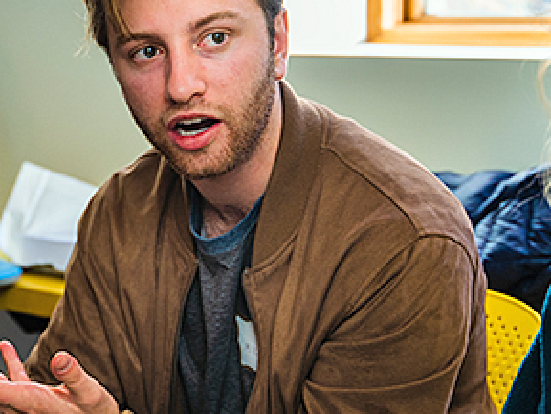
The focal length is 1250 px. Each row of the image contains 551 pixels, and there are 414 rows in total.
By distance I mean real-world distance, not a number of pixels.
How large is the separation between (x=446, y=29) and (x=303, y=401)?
122cm

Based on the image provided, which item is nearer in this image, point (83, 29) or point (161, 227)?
point (161, 227)

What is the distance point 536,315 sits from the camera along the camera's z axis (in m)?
1.64

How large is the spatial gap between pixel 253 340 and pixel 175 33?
1.26 feet

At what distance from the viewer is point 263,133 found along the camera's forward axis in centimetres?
158

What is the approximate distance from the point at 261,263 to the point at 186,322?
17 centimetres

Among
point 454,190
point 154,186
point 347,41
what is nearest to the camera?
point 154,186

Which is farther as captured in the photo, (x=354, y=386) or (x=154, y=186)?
(x=154, y=186)

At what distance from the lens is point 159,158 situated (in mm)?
1712

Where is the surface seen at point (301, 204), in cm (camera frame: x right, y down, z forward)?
(3, 0, 151)

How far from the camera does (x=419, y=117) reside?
237cm

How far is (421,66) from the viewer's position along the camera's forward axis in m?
2.35

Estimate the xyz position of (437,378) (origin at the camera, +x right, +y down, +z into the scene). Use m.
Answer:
(0.18, 0.19, 1.41)

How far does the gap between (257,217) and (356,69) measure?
91 centimetres

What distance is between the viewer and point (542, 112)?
2.22 metres

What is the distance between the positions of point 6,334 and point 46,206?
45 cm

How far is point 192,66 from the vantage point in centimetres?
153

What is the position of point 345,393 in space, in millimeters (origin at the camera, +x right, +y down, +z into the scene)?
(77, 208, 1405)

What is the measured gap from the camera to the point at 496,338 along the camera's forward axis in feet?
5.49

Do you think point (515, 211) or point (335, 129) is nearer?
point (335, 129)

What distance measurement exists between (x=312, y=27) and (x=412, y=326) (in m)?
1.23

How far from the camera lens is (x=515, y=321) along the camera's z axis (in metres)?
1.66

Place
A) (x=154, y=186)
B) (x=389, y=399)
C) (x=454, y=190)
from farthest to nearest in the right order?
1. (x=454, y=190)
2. (x=154, y=186)
3. (x=389, y=399)
